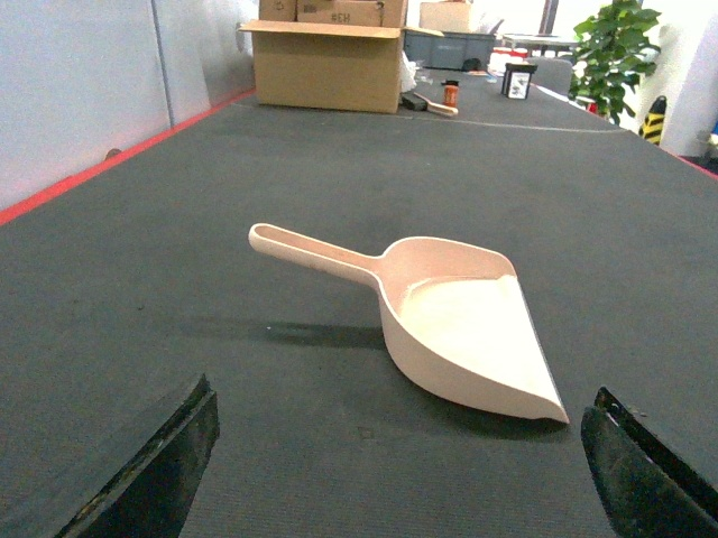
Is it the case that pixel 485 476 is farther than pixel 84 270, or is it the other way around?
pixel 84 270

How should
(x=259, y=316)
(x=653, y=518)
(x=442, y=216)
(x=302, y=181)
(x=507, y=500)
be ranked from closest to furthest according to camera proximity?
(x=653, y=518) < (x=507, y=500) < (x=259, y=316) < (x=442, y=216) < (x=302, y=181)

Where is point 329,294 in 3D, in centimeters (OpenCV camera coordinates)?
(-4.8, 1.8, 51.0)

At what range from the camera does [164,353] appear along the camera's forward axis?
0.411 meters

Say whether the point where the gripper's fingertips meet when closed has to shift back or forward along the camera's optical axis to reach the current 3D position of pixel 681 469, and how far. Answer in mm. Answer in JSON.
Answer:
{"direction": "back", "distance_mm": 26}

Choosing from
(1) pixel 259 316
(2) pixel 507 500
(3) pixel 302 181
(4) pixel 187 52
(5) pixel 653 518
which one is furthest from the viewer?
(4) pixel 187 52

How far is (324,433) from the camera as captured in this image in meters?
0.344

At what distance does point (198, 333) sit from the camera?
439 millimetres

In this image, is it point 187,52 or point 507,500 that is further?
point 187,52

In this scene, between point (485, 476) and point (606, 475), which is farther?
point (485, 476)

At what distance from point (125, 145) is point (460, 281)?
0.857 metres

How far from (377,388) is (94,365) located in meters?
0.251

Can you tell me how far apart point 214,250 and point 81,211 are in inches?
10.38

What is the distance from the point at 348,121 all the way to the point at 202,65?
0.473 meters

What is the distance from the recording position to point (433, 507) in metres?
0.297

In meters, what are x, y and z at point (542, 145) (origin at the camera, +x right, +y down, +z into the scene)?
(0.461, -0.361, 1.210)

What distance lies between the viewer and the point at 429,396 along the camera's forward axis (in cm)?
38.2

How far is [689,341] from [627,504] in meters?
0.479

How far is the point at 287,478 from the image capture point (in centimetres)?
30.9

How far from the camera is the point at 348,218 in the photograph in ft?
2.339

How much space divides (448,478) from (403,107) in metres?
1.497

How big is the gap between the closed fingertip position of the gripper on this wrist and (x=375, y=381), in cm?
30.2

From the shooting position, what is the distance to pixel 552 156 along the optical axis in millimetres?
1109

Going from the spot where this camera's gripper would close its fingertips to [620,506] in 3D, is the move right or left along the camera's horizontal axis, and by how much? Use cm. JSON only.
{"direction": "right", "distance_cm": 4.0}

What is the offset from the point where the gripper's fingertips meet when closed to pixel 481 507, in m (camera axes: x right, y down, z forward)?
(0.065, 0.132, 0.198)

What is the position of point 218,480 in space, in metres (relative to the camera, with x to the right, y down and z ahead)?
(-0.105, 0.139, 0.305)

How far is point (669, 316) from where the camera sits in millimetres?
511
